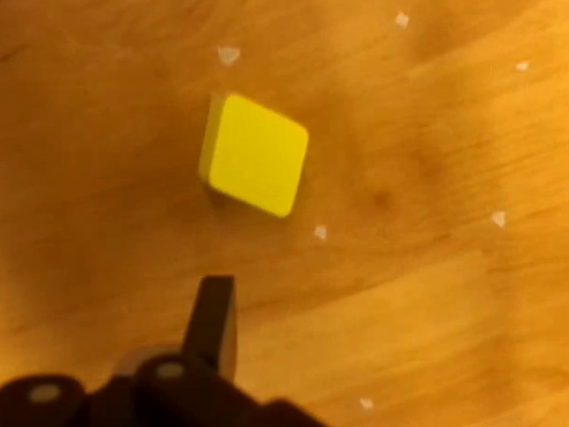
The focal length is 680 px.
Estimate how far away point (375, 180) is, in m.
0.246
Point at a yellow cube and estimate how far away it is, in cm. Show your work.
Pixel: (258, 156)
Opposite edges: (233, 198), (269, 109)
Span in pixels = √((269 - 233)² + (198 - 109)²) = 96 px
True span ≈ 2.9 cm
Distance from the camera = focal length × true span / span in pixels = 680 × 2.9 / 96 = 20.5 cm
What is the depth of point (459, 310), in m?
0.266
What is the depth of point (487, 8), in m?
0.237
